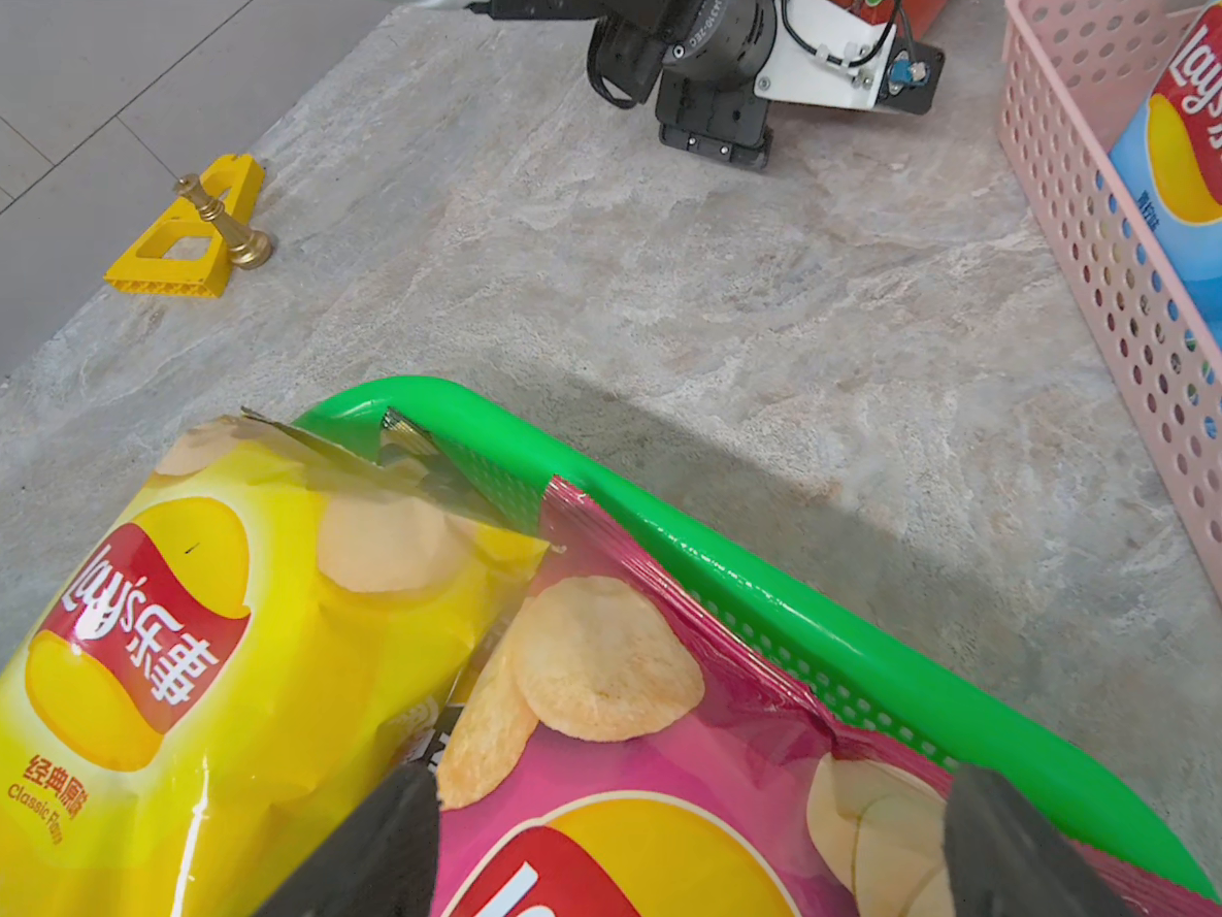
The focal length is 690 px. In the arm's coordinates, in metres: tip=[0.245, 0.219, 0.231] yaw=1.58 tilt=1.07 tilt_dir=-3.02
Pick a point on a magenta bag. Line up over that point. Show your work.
Magenta bag: at (642, 905)
Where the gripper would land: (766, 841)
Error right in the image ≈ -0.028 m
Error up in the image ≈ -0.012 m
Image right, in the arm's axes = (cos(yaw), sin(yaw)) = (cos(1.58), sin(1.58)) = (-0.009, 1.000)
Image up, in the arm's axes = (-sin(yaw), cos(yaw)) = (-1.000, -0.009)
Move = error right × image right + error up × image up = -0.028 × (-0.009, 1.000) + (-0.012) × (-1.000, -0.009) = (0.012, -0.028) m
New position = tip + move = (0.245, 0.219) + (0.012, -0.028) = (0.257, 0.191) m
Distance to move = √(0.012² + (-0.028)²) = 0.030 m
Lined up to begin with (within 0.02 m)? 0.030 ≥ 0.02, so no
